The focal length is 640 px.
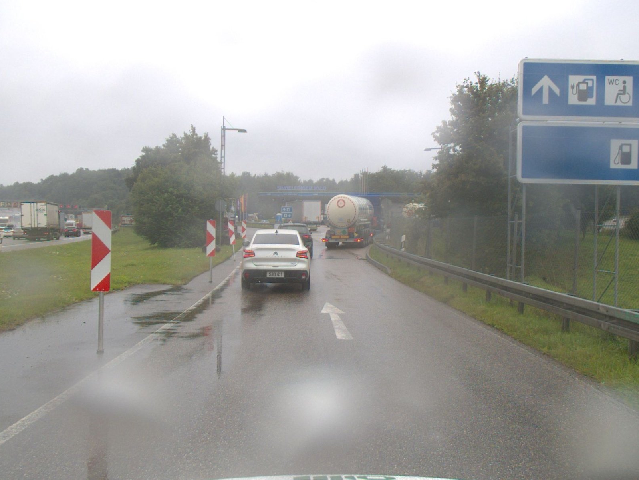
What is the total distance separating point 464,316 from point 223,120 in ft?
30.4

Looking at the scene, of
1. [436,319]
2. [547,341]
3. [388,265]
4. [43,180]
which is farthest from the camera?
[388,265]

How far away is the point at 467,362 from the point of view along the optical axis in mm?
7946

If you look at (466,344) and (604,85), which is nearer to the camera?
(466,344)

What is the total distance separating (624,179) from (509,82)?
3.20 metres

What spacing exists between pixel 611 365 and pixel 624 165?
786 cm

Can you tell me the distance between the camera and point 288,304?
610 inches

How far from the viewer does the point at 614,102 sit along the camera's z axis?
554 inches

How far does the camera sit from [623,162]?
14.1 m

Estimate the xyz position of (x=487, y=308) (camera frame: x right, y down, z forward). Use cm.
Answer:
(328, 127, 1267)

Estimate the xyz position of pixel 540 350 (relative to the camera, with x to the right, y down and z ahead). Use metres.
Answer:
(2.98, 1.41, 8.74)

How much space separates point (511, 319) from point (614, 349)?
116 inches

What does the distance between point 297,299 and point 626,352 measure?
836 cm

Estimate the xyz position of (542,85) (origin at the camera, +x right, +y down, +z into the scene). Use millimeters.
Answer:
(4836, -3206, 14050)

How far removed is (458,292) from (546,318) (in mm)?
4669

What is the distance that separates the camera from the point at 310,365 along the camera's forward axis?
7.71 m

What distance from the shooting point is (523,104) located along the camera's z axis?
14.1 m

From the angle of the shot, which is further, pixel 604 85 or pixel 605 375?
pixel 604 85

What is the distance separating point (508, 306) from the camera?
13.2 meters

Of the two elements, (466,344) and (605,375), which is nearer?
(605,375)

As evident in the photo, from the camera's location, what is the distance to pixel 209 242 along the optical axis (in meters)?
18.5

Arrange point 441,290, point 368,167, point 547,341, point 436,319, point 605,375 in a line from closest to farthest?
point 605,375 → point 547,341 → point 436,319 → point 441,290 → point 368,167

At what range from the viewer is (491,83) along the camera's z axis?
1418 centimetres
